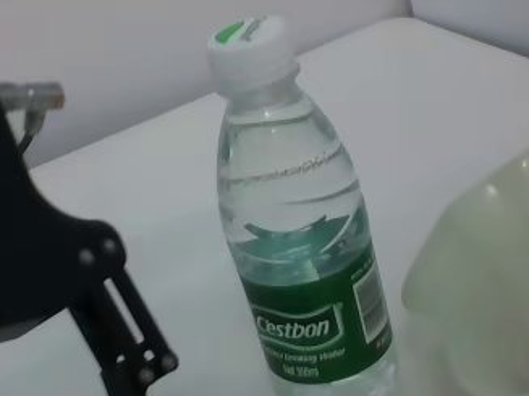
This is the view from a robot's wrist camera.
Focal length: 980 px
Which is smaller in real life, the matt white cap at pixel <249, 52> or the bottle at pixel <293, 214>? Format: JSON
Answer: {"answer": "matt white cap"}
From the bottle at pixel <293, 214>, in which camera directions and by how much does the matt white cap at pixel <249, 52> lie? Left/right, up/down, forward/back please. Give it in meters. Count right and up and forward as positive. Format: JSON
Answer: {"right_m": -0.018, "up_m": 0.054, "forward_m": -0.031}
